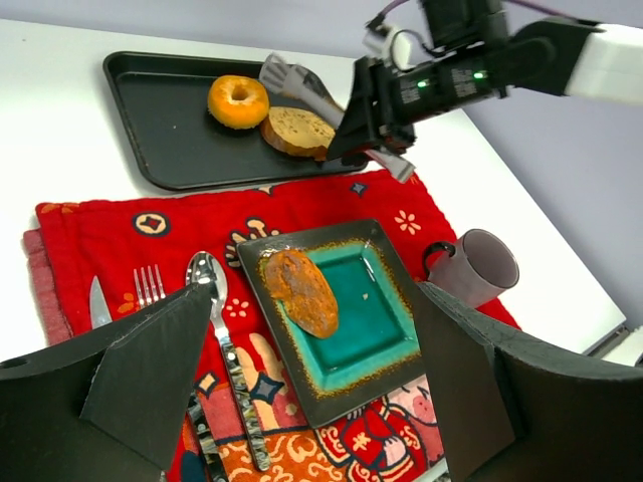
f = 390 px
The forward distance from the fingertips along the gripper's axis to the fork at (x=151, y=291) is 0.12 m.
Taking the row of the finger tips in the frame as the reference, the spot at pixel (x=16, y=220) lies above it.
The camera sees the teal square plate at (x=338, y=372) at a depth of 0.41 m.
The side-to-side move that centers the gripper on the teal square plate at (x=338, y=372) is 0.02 m to the right.
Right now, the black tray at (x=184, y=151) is 0.42 m from the gripper tips.
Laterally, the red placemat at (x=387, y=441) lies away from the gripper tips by 0.07 m to the right.
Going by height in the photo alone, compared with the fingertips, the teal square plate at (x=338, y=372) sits lower.
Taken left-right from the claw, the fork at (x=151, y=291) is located 0.16 m to the left.
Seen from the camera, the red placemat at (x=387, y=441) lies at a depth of 0.39 m.
